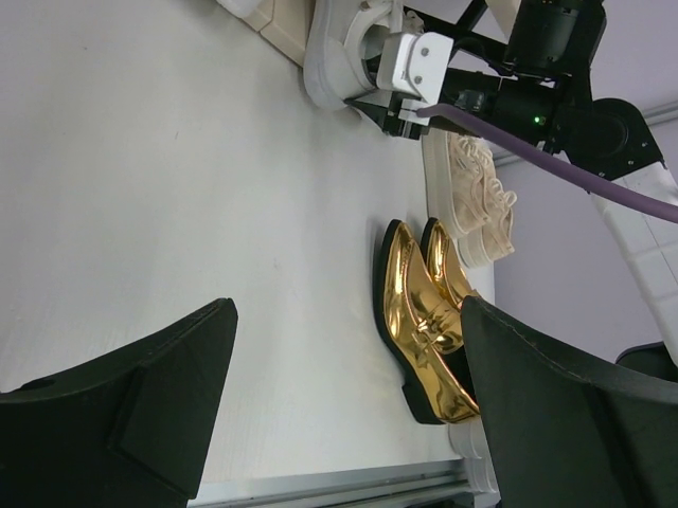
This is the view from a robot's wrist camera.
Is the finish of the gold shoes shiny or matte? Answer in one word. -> Shiny
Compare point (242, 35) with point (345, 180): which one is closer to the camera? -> point (242, 35)
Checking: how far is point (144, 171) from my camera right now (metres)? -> around 0.325 meters
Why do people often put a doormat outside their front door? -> To wipe dirt off their feet
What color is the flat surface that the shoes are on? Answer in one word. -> White
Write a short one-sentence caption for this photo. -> A robot gripper reaches toward a pair of gold shoes, with a robot arm and other footwear nearby.
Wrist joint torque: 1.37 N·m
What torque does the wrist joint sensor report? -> The wrist joint torque is 1.37 N·m.
